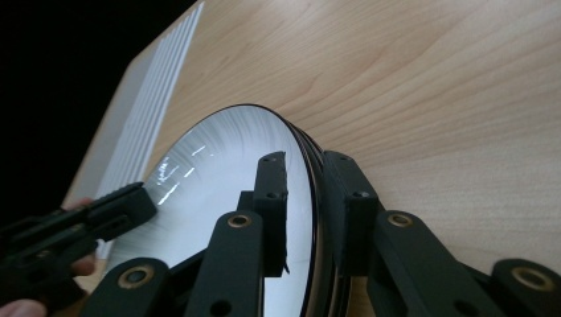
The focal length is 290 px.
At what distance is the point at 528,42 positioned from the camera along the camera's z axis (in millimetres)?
130

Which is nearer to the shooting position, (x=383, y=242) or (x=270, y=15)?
(x=383, y=242)

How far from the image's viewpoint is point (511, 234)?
0.106m

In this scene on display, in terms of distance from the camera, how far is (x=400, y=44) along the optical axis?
0.178 meters

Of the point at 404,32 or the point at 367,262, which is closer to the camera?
the point at 367,262

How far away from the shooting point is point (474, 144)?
0.127 metres

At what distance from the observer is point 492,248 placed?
0.108 metres

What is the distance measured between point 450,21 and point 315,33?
0.109 metres

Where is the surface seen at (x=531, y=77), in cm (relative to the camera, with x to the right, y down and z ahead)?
(10.9, -3.5, 12.3)

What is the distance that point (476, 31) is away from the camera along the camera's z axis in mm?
148

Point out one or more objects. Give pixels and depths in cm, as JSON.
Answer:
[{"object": "plate", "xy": [218, 172], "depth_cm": 20.3}]

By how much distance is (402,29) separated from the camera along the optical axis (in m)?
0.181

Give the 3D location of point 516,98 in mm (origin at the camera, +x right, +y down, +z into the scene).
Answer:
(103, -26, 124)

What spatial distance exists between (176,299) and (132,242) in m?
0.189

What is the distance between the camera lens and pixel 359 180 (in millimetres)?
82

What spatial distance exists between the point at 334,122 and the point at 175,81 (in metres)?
0.327

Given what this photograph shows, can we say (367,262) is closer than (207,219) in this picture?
Yes

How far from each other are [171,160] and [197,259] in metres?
0.165
